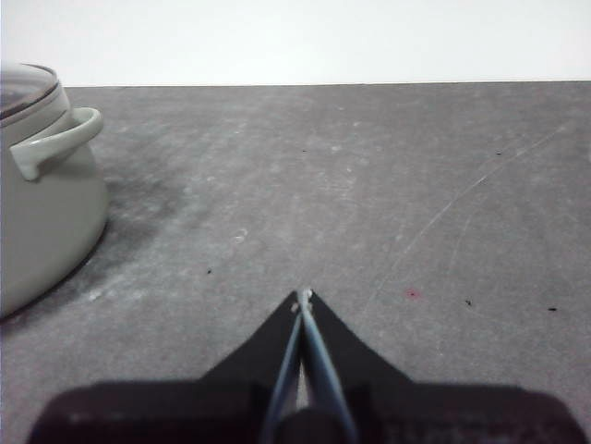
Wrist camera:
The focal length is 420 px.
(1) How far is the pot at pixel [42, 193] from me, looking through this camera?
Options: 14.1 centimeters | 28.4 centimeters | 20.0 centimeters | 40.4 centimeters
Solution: 28.4 centimeters
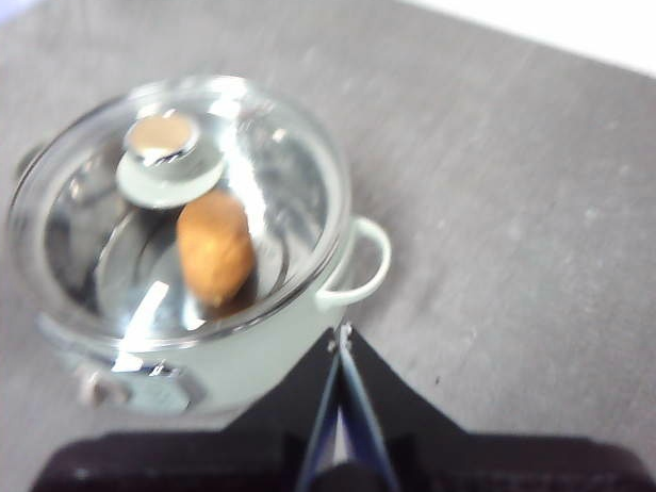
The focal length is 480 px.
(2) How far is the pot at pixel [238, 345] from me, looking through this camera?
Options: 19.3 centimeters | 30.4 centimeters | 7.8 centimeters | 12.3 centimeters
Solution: 30.4 centimeters
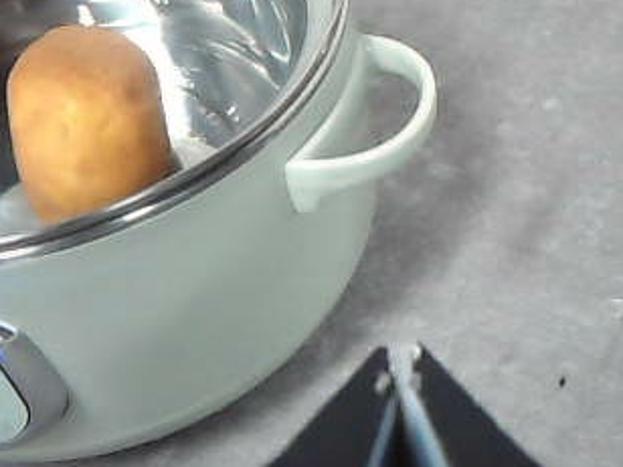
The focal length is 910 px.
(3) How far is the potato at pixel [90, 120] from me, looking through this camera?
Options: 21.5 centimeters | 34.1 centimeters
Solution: 34.1 centimeters
